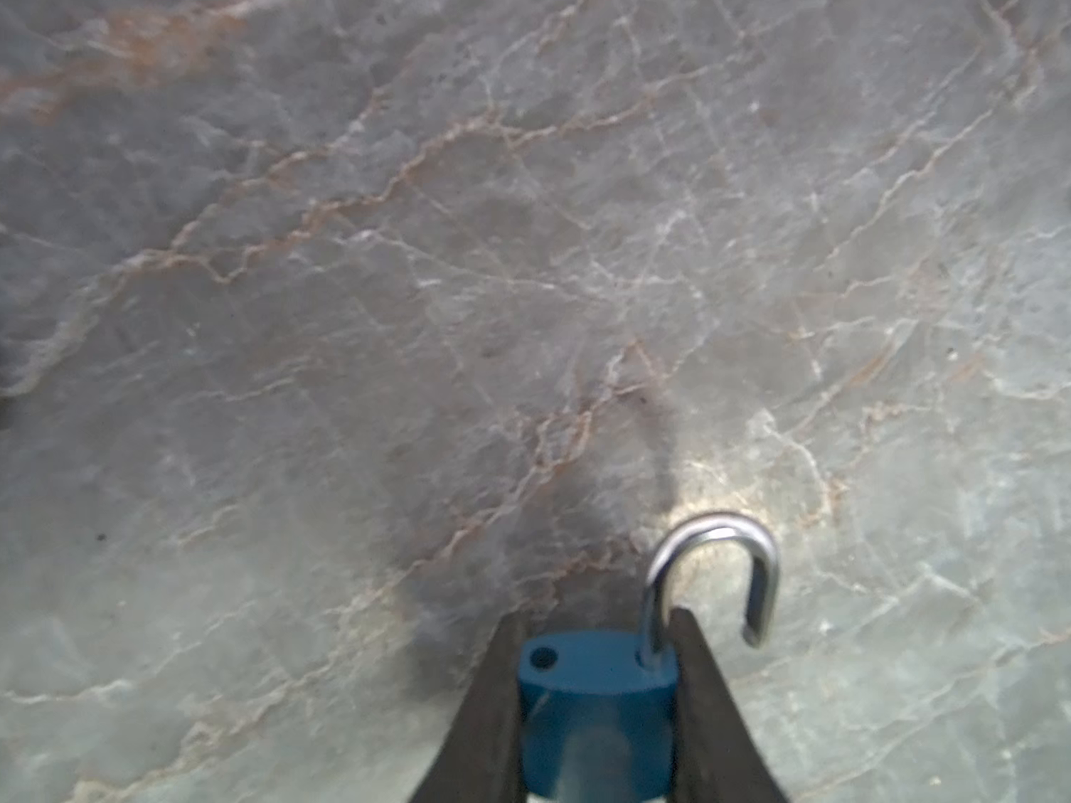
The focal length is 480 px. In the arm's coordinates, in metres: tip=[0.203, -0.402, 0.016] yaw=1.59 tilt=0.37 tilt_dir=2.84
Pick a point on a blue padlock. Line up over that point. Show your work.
Blue padlock: pixel (598, 680)
Spot straight below the gripper: (578, 628)
Gap right in the image: about 0.000 m
Gap up in the image: about 0.010 m (as if seen from straight overhead; perspective puts the point's pixel below the landing spot)
Image right, in the arm's axes = (cos(yaw), sin(yaw)) = (cos(1.59), sin(1.59)) = (-0.019, 1.000)
Image up, in the arm's axes = (-sin(yaw), cos(yaw)) = (-1.000, -0.019)
Move = gap right * image right + gap up * image up = 0.000 * (-0.019, 1.000) + 0.010 * (-1.000, -0.019) = (-0.010, 0.000) m
Target = tip + move = (0.203, -0.402) + (-0.010, 0.000) = (0.193, -0.402) m
Distance to move = sqrt((-0.010)^2 + 0.000^2) = 0.010 m
Lined up before the move (within 0.02 m)? 0.010 < 0.02, so yes
